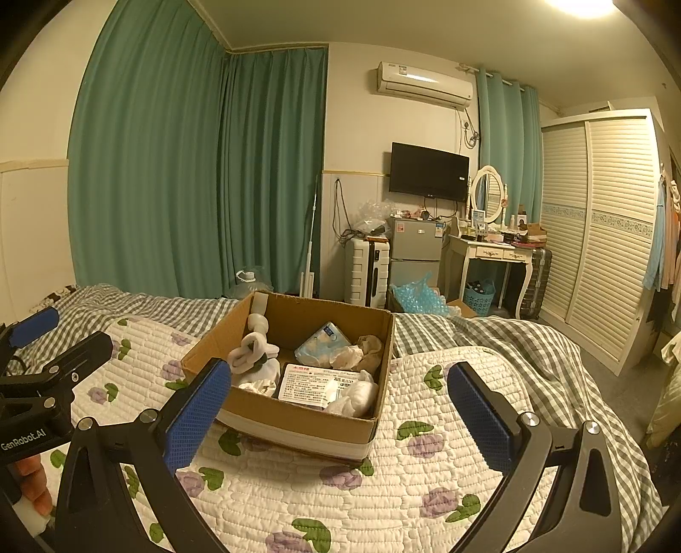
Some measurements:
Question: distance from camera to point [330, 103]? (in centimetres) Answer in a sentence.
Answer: The z-distance from the camera to point [330, 103] is 187.6 centimetres.

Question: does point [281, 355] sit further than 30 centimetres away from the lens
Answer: yes

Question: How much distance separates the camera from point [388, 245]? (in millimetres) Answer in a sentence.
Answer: Point [388, 245] appears at a camera distance of 1823 millimetres.

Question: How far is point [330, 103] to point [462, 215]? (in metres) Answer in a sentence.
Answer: From point [330, 103] to point [462, 215] it is 1.540 metres.

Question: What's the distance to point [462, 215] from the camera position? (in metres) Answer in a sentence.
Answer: From where the picture was taken, point [462, 215] is about 2.144 metres away.

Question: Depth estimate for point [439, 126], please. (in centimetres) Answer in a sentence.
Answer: Looking through the camera, point [439, 126] is about 192.7 centimetres away.

